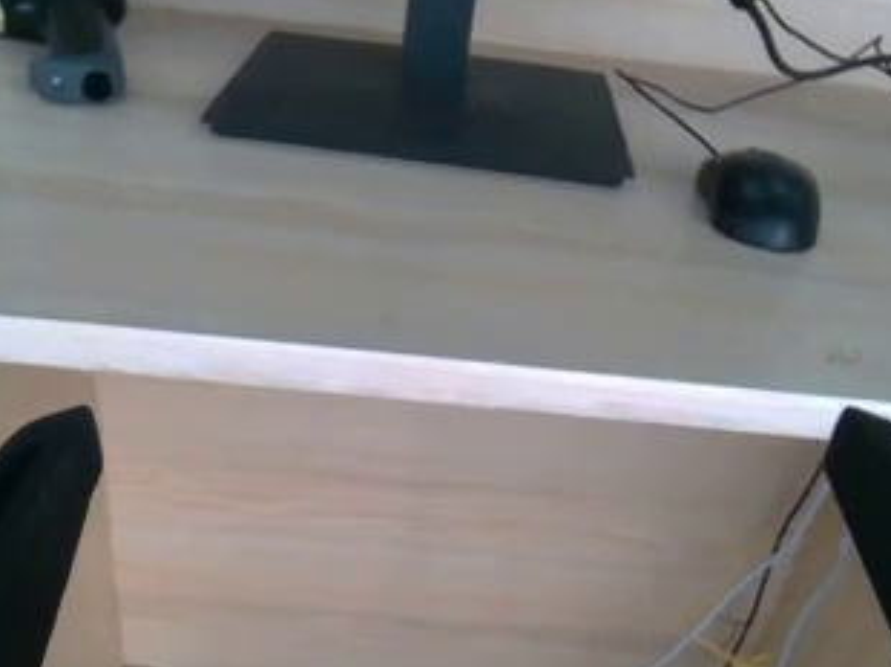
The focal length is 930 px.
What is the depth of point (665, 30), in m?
0.681
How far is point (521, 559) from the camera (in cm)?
95.3
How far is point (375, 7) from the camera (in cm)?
66.1
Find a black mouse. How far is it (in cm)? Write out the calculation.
Location: (760, 199)
Edges: (702, 199), (817, 199)
Span in the image = 817 - 702 = 115 px
True span ≈ 5.1 cm
Depth = focal length × true span / span in the image = 930 × 5.1 / 115 = 41.2 cm
